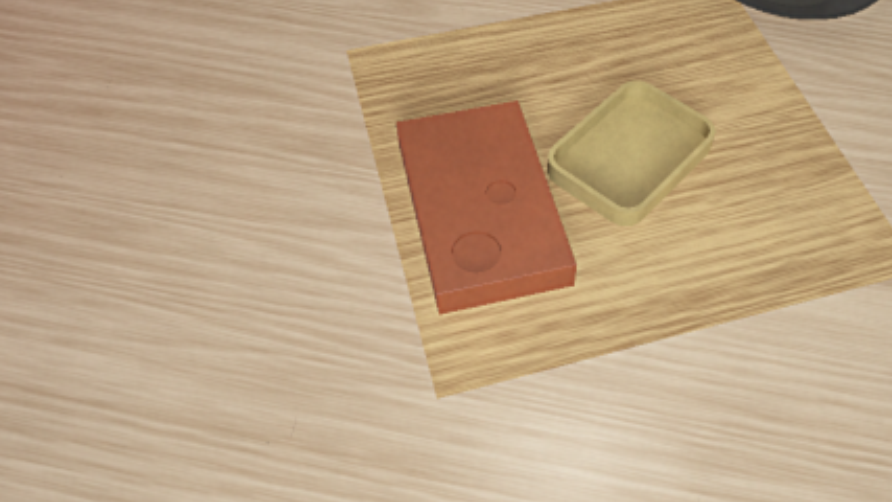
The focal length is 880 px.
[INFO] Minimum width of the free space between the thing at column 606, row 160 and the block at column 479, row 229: 0.01 m
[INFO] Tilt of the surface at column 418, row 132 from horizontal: 0°
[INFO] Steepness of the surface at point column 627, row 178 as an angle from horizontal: 0°
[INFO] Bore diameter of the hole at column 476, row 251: 0.04 m
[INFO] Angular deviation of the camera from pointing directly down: 34°
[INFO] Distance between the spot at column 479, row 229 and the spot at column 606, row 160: 0.15 m
